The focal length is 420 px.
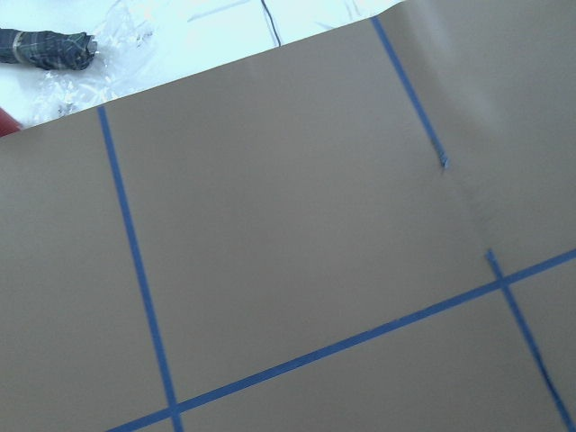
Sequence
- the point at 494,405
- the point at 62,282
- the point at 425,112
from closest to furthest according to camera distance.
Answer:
1. the point at 494,405
2. the point at 62,282
3. the point at 425,112

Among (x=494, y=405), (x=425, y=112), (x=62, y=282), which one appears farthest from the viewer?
(x=425, y=112)

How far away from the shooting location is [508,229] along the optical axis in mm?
508

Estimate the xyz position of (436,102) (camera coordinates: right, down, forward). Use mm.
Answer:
(197, -155, 556)

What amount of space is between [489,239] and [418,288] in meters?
0.107

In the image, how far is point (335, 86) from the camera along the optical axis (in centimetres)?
56.3

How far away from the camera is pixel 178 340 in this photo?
0.474 meters

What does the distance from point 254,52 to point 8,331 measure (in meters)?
0.485

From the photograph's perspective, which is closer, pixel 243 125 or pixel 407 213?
pixel 407 213

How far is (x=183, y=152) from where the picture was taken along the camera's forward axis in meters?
0.538

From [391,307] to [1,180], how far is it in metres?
0.509

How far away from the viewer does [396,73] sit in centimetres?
56.9

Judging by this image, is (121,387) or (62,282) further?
(62,282)

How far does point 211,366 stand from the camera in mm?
466

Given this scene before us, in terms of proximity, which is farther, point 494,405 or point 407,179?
point 407,179

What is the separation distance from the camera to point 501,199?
1.703 ft

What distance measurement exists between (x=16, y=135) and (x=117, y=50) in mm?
213

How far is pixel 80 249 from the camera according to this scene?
504mm

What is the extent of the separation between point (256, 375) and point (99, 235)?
0.252 meters

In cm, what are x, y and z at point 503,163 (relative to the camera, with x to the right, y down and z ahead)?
(27.4, -7.0, 53.2)

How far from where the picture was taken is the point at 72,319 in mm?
481

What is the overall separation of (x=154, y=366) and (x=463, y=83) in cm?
52.8

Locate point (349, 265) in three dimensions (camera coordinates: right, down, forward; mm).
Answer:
(73, 55, 497)
